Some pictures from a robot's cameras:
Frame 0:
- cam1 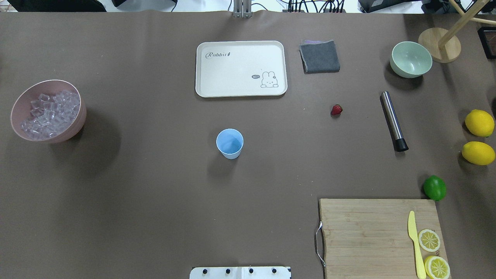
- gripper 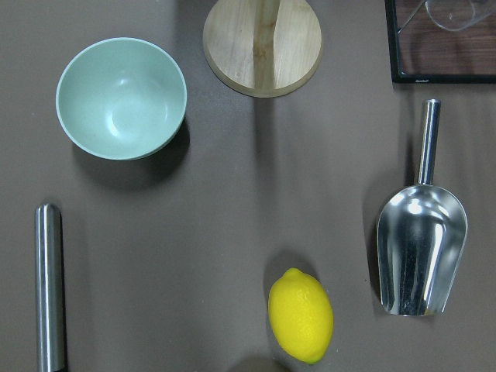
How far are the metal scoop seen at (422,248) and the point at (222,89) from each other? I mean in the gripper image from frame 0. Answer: Roughly 293 millimetres in a straight line.
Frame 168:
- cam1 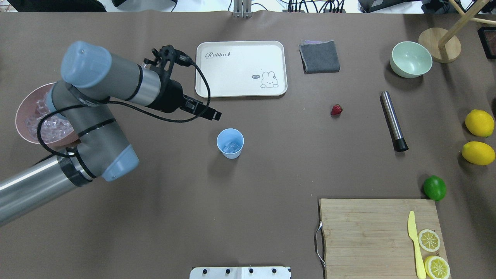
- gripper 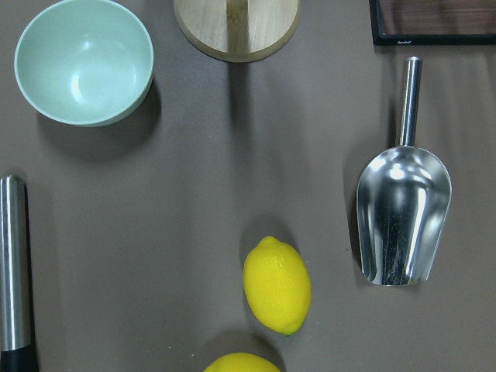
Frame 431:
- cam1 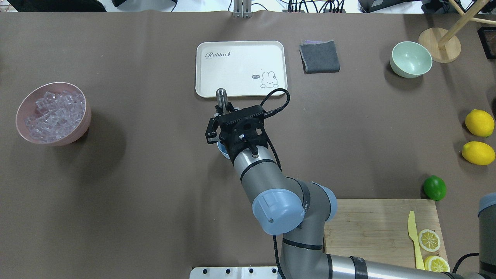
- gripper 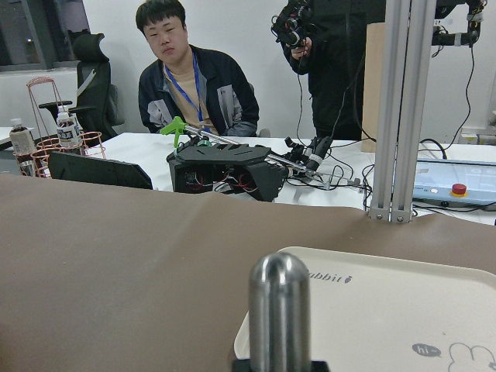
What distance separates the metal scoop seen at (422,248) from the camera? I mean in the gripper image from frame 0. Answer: Approximately 389 millimetres.
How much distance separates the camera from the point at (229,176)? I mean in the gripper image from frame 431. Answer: The point at (229,176) sits about 966 millimetres away.
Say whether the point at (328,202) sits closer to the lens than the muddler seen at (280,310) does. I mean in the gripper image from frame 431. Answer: No.
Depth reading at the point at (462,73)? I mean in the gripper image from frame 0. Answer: Roughly 448 millimetres.
